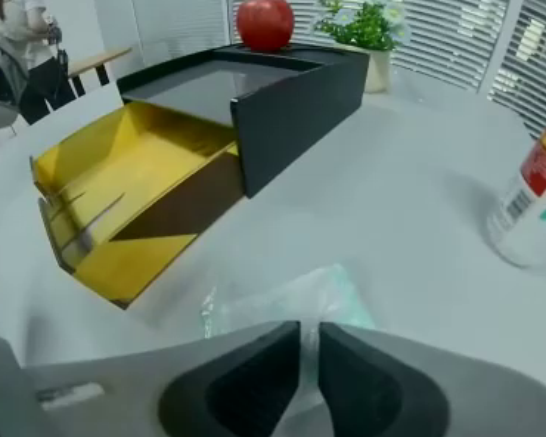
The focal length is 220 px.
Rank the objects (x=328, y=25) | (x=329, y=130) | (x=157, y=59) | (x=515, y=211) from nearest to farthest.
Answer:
(x=515, y=211), (x=329, y=130), (x=328, y=25), (x=157, y=59)

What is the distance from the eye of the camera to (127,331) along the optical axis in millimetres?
119

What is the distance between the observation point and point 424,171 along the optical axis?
19.6 cm

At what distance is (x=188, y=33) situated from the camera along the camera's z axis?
3.649 ft

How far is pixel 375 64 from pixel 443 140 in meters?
0.191

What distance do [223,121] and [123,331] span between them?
0.482ft

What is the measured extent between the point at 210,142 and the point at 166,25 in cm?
167.5

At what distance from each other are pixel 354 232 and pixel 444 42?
750 millimetres

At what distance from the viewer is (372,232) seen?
0.501 feet

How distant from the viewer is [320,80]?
181mm

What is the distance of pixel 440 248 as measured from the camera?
0.137 meters

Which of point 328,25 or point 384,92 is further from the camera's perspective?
point 384,92

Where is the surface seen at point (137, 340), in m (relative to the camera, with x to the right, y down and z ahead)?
(-0.081, 0.070, 0.116)

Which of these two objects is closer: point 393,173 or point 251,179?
point 251,179

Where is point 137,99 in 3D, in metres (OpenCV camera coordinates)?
(-0.142, -0.119, 0.201)

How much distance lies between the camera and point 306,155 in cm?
22.1

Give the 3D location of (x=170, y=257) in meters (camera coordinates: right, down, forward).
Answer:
(-0.069, 0.026, 0.146)

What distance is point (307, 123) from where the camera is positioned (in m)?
0.201

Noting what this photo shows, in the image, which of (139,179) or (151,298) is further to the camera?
(139,179)

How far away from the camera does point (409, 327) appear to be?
106mm

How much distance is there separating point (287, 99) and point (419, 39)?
0.709 metres

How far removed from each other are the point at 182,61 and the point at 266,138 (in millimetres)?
210

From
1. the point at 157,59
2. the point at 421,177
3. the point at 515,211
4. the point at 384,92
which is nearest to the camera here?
the point at 515,211
